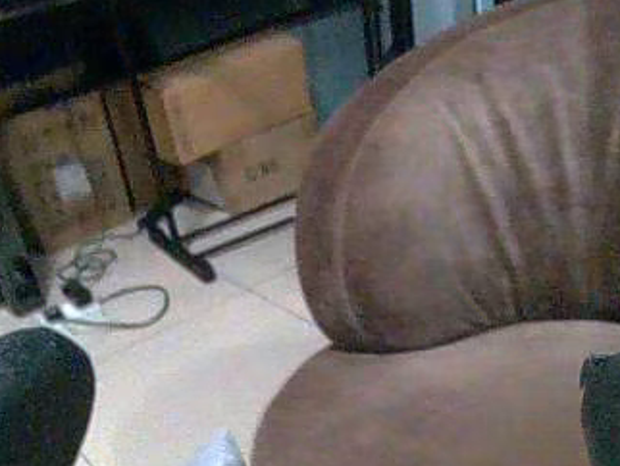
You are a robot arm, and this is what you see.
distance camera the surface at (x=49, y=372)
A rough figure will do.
8 centimetres
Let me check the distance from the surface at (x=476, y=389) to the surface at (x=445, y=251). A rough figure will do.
17 centimetres
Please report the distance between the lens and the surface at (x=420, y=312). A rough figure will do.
87 centimetres
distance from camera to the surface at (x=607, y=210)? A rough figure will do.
85 centimetres
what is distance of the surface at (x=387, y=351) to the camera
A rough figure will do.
88 centimetres
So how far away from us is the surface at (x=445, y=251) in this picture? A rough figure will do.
86 centimetres
